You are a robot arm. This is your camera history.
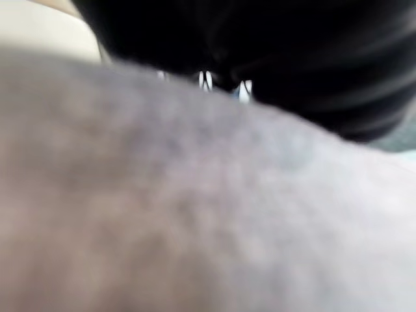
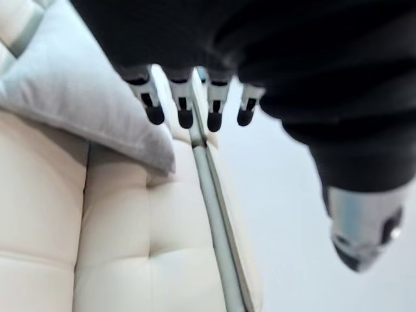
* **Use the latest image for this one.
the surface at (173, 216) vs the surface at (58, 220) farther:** The surface at (173, 216).
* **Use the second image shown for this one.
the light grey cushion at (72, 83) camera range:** 35.9 cm.
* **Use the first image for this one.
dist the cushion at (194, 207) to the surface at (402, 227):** 7.1 cm.
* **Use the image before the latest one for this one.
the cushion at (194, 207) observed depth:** 5.5 cm.
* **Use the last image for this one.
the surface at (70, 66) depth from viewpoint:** 35.8 cm.
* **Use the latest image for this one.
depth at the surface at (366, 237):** 18.5 cm.
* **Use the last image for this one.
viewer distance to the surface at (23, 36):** 43.4 cm.
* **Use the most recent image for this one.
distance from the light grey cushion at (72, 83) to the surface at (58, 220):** 27.6 cm.
